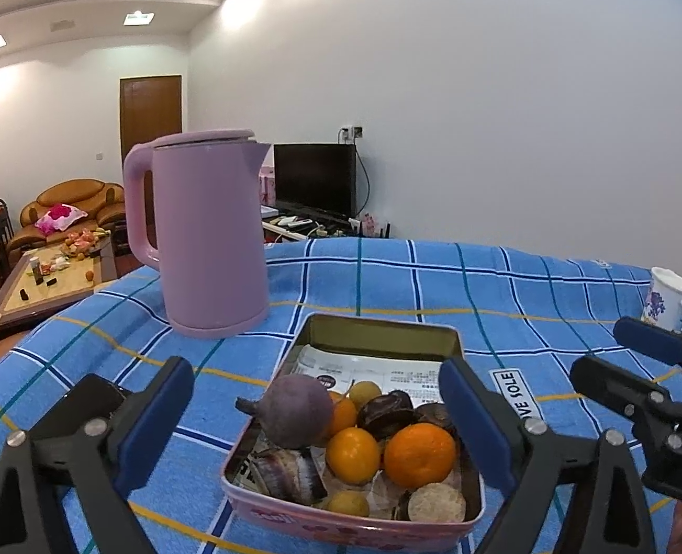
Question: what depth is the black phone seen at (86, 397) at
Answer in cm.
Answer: 20.8 cm

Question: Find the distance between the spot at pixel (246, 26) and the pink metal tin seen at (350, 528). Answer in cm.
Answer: 340.7 cm

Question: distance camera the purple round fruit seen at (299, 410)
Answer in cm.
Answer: 17.4 cm

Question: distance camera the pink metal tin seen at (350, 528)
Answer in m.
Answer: 0.131 m

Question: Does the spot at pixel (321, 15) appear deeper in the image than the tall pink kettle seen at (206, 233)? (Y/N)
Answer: Y

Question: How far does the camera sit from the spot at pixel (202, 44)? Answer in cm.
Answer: 289.3 cm

